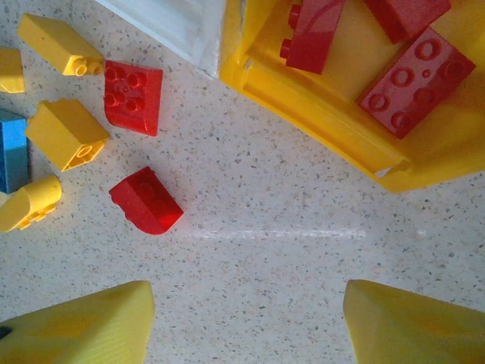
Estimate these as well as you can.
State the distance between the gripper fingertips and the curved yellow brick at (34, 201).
22.5 centimeters
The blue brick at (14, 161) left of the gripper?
yes
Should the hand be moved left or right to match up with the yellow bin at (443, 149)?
right
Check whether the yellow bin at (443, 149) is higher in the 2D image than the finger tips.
yes
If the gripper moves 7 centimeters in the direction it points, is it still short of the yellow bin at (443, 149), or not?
no
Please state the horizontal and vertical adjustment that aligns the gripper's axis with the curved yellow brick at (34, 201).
left by 17.2 centimeters, down by 4.5 centimeters
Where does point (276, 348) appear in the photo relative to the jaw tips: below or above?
below
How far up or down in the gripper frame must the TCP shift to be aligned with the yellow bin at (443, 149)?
up by 2.9 centimeters
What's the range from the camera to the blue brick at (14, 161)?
24.1 centimeters
